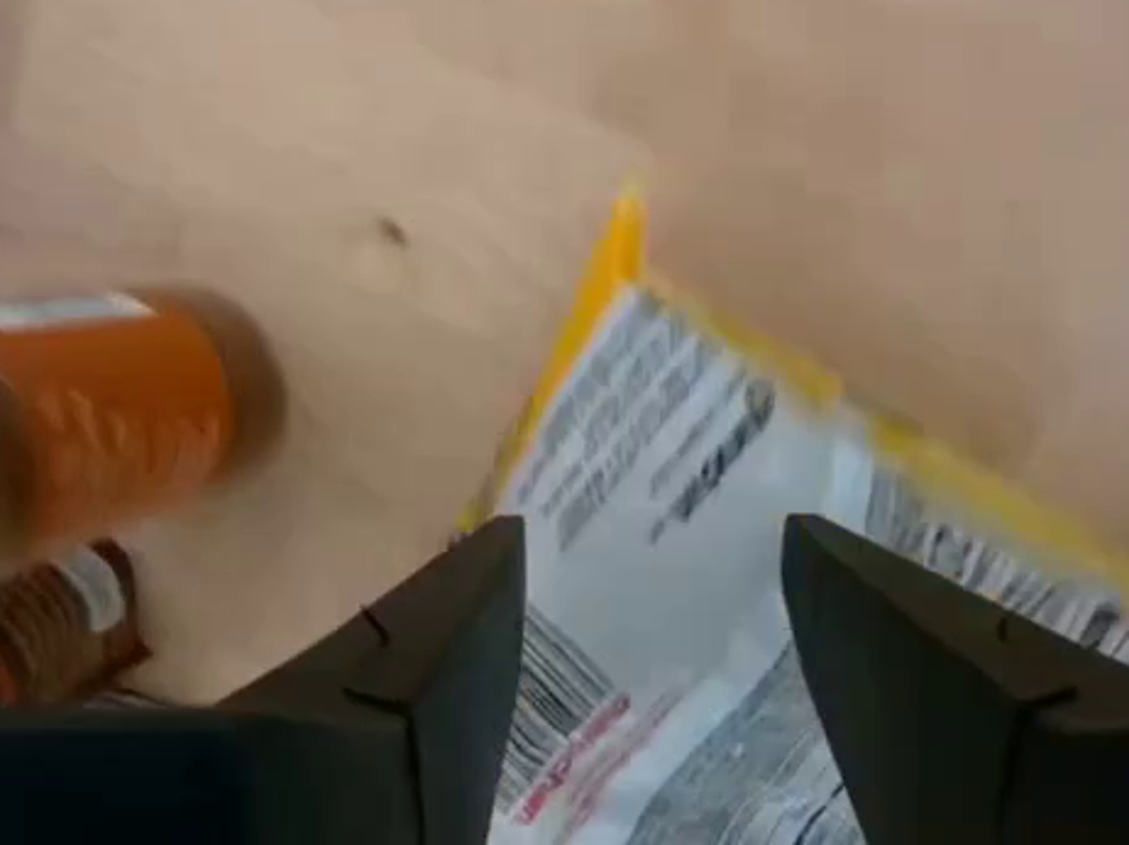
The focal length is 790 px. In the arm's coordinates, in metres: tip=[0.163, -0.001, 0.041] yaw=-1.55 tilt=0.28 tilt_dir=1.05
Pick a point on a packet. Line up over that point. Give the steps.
Packet: at (731, 565)
Spot straight below the gripper: (662, 516)
Offset right in the picture ~ 0.011 m
Offset up in the picture ~ -0.008 m
Picture right, in the arm's axes = (cos(yaw), sin(yaw)) = (cos(-1.55), sin(-1.55)) = (0.021, -1.000)
Picture up, in the arm's axes = (-sin(yaw), cos(yaw)) = (1.000, 0.021)
Move = offset right * picture right + offset up * picture up = 0.011 * (0.021, -1.000) + (-0.008) * (1.000, 0.021) = (-0.008, -0.011) m
New position = tip + move = (0.163, -0.001) + (-0.008, -0.011) = (0.155, -0.012) m
Length of the move = sqrt((-0.008)**2 + (-0.011)**2) = 0.014 m
Already lined up (within 0.02 m)? 0.014 < 0.02, so yes
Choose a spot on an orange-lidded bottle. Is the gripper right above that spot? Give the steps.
Orange-lidded bottle: at (59, 418)
Spot straight below the gripper: (662, 516)
Offset right in the picture ~ -0.091 m
Offset up in the picture ~ 0.014 m
Picture right, in the arm's axes = (cos(yaw), sin(yaw)) = (cos(-1.55), sin(-1.55)) = (0.021, -1.000)
Picture up, in the arm's axes = (-sin(yaw), cos(yaw)) = (1.000, 0.021)
Move = offset right * picture right + offset up * picture up = -0.091 * (0.021, -1.000) + 0.014 * (1.000, 0.021) = (0.012, 0.091) m
New position = tip + move = (0.163, -0.001) + (0.012, 0.091) = (0.175, 0.090) m
Length of the move = sqrt(0.012**2 + 0.091**2) = 0.092 m
Lined up (within 0.02 m)? 0.092 >= 0.02, so no
